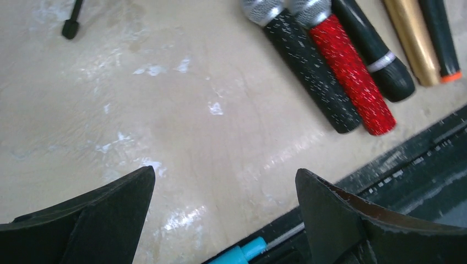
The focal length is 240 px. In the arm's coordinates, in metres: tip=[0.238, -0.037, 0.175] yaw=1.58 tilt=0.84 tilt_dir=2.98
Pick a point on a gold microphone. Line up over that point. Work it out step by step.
Gold microphone: pixel (404, 11)
Spot straight below the gripper: (205, 149)
Offset right in the picture ~ 0.282 m
Offset up in the picture ~ 0.199 m
Picture right, in the arm's axes = (cos(yaw), sin(yaw)) = (cos(1.58), sin(1.58)) = (-0.009, 1.000)
Picture up, in the arm's axes = (-sin(yaw), cos(yaw)) = (-1.000, -0.009)
Move = offset right * picture right + offset up * picture up = 0.282 * (-0.009, 1.000) + 0.199 * (-1.000, -0.009) = (-0.202, 0.280) m
Goal = tip + move = (0.238, -0.037) + (-0.202, 0.280) = (0.036, 0.243) m
Length of the move = sqrt((-0.202)**2 + 0.280**2) = 0.345 m
Already lined up (within 0.02 m)? 0.345 >= 0.02, so no
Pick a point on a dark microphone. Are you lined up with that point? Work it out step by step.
Dark microphone: pixel (266, 12)
Spot straight below the gripper: (205, 149)
Offset right in the picture ~ 0.068 m
Offset up in the picture ~ 0.166 m
Picture right, in the arm's axes = (cos(yaw), sin(yaw)) = (cos(1.58), sin(1.58)) = (-0.009, 1.000)
Picture up, in the arm's axes = (-sin(yaw), cos(yaw)) = (-1.000, -0.009)
Move = offset right * picture right + offset up * picture up = 0.068 * (-0.009, 1.000) + 0.166 * (-1.000, -0.009) = (-0.167, 0.067) m
Goal = tip + move = (0.238, -0.037) + (-0.167, 0.067) = (0.071, 0.030) m
Length of the move = sqrt((-0.167)**2 + 0.067**2) = 0.180 m
Lined up (within 0.02 m)? 0.180 >= 0.02, so no
